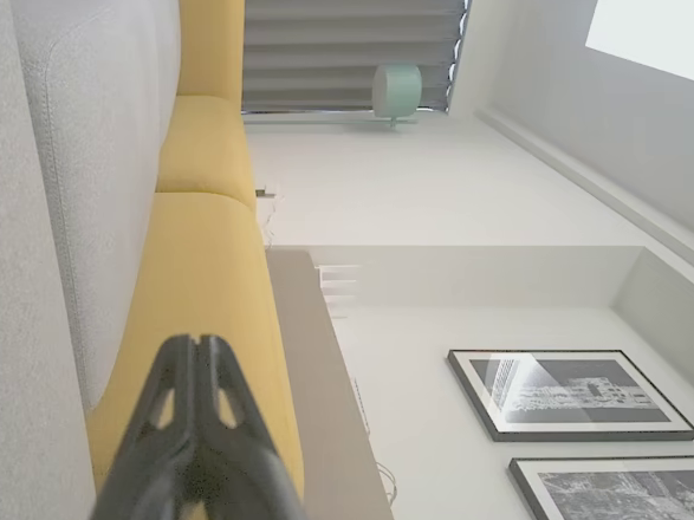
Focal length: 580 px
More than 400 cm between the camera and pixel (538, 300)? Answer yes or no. No.
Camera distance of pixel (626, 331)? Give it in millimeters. Pixel (626, 331) is at a depth of 2453 mm.
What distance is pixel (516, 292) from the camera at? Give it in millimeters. The camera is separated from pixel (516, 292) by 2409 mm.
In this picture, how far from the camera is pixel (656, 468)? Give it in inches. The estimated depth of pixel (656, 468) from the camera is 73.4 in.
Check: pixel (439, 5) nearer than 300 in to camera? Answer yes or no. Yes.
